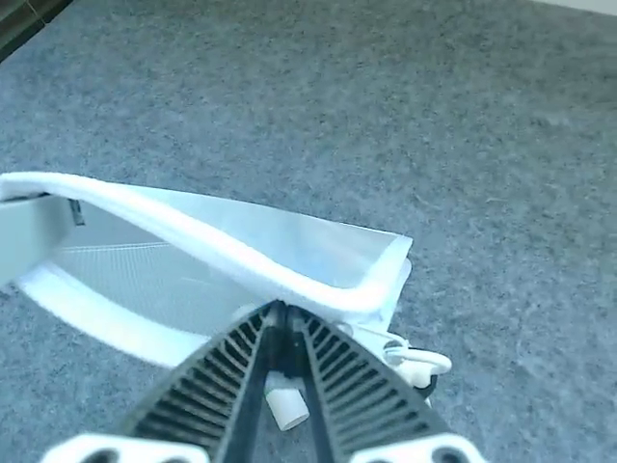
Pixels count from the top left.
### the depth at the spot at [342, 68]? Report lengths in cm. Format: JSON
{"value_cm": 46.2}

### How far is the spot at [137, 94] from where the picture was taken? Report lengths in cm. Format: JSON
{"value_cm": 49.9}

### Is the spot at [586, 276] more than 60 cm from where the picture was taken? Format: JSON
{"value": false}

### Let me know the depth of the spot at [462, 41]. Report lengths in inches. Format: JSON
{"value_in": 17.7}

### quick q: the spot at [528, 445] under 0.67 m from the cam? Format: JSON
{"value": true}

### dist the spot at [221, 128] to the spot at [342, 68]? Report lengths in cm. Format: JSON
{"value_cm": 14.3}

